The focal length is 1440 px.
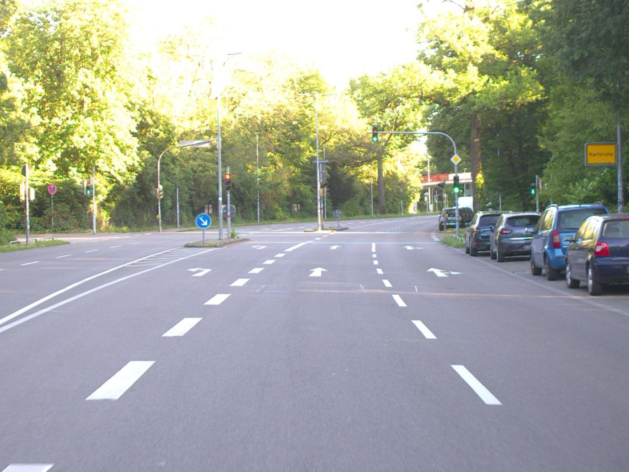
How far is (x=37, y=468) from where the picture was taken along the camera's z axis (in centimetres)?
862

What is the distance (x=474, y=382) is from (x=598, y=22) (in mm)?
30004

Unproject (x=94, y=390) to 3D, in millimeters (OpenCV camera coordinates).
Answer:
(-1895, 1314, 12357)

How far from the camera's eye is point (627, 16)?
40728 millimetres

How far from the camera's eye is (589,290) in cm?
2772

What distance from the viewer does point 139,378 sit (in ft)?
43.2

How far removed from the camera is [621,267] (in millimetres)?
25771

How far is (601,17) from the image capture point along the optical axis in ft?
137

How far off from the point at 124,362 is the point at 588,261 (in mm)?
15177

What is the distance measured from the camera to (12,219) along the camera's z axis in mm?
71065

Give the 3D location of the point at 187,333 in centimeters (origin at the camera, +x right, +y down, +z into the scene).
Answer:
(-158, 121, 1798)

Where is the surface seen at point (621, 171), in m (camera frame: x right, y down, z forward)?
(11.54, -2.43, 54.50)

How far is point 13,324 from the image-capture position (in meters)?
19.1

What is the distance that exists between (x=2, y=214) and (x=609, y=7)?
38962 millimetres

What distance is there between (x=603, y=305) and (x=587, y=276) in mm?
4623

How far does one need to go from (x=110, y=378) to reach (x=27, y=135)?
5139cm

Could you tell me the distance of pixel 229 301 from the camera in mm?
24466
